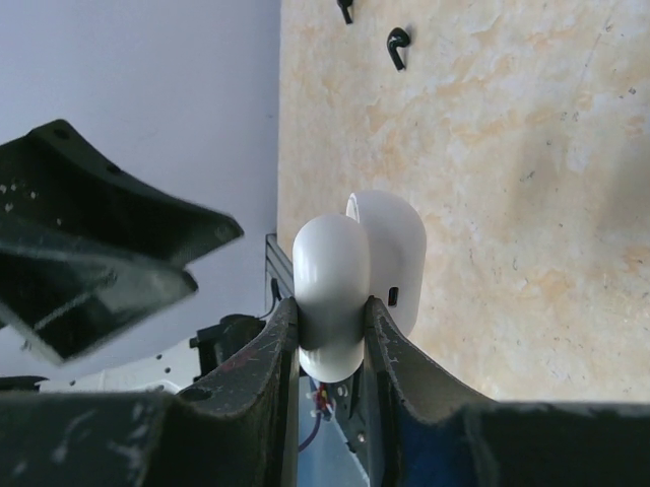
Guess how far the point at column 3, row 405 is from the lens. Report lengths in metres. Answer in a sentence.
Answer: The point at column 3, row 405 is at a depth of 0.035m.
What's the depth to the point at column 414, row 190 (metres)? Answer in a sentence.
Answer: The z-distance from the camera to the point at column 414, row 190 is 0.347m.
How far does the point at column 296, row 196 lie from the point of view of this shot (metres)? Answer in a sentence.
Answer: The camera depth at the point at column 296, row 196 is 0.641m.
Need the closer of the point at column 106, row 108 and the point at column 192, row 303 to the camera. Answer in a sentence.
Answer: When the point at column 106, row 108 and the point at column 192, row 303 are compared by distance to the camera, the closer is the point at column 106, row 108.
